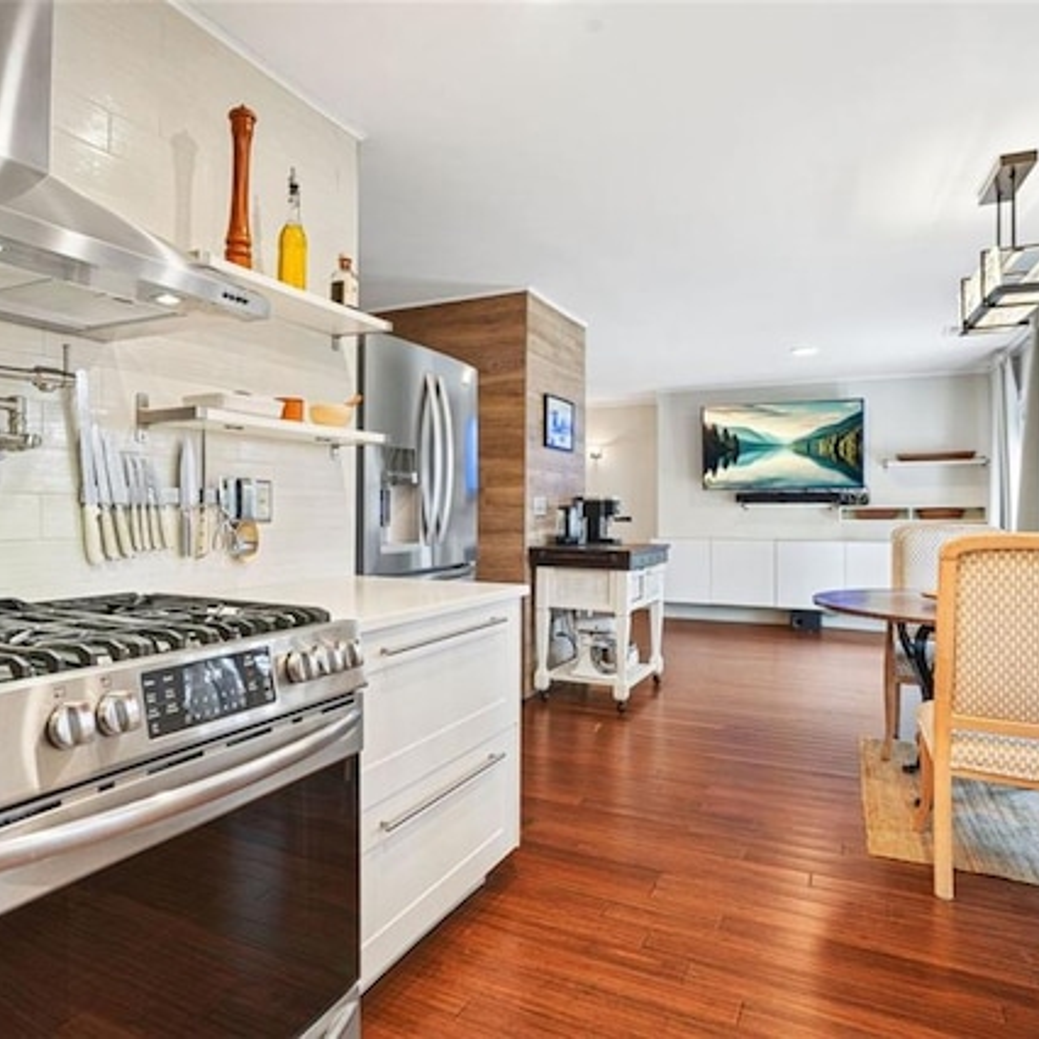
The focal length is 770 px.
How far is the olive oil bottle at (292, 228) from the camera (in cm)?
214.6
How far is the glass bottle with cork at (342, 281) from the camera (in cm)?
239.1
